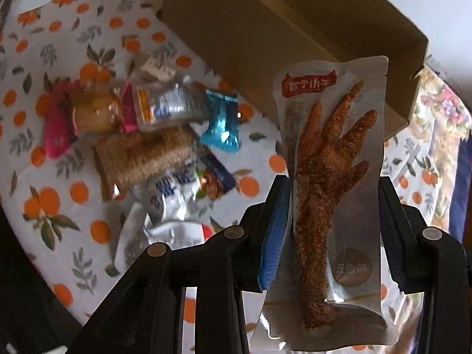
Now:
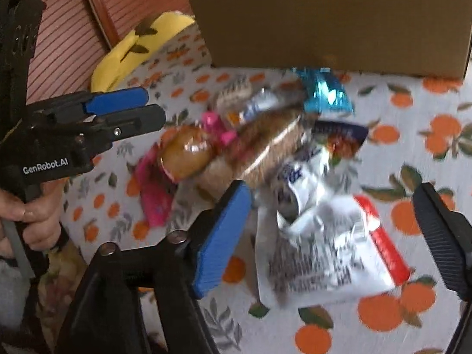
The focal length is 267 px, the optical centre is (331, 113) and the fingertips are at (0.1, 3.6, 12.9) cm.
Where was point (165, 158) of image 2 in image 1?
[77, 108]
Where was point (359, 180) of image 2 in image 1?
[212, 212]
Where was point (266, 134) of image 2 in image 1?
[162, 143]
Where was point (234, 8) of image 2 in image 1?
out of view
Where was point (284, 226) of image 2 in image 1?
[148, 226]
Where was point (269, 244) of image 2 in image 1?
[133, 231]
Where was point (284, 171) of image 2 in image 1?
[163, 182]
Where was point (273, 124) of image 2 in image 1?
[170, 137]
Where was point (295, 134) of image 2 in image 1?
[183, 156]
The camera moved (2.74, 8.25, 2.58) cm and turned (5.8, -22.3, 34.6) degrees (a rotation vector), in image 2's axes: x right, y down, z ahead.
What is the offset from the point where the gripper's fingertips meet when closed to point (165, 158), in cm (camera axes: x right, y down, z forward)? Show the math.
Same point in image 1: (77, 108)
Lens distortion: too large to triangulate
Depth ~ 18.1 cm
Right of the camera ~ -13.3 cm
Down from the camera ~ 3.6 cm
From the fingertips = (right, down, depth) - fingertips = (-13.3, 3.6, 18.1) - (0.1, 3.6, 12.9) = (-13.4, 0.0, 5.2) cm
Between the fingers? no
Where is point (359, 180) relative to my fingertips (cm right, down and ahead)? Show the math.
Same point in image 1: (212, 212)
Lens distortion: too large to triangulate
Depth ~ 18.4 cm
Right of the camera = (x - centre x) * depth / focal length = (359 - 331) * 18.4 / 267 = 1.9 cm
Down from the camera = (y - centre y) * depth / focal length = (180 - 113) * 18.4 / 267 = 4.6 cm
From the fingertips = (right, down, depth) - fingertips = (1.9, 4.6, 18.4) - (0.1, 3.6, 12.9) = (1.8, 1.0, 5.5) cm
Between the fingers? no
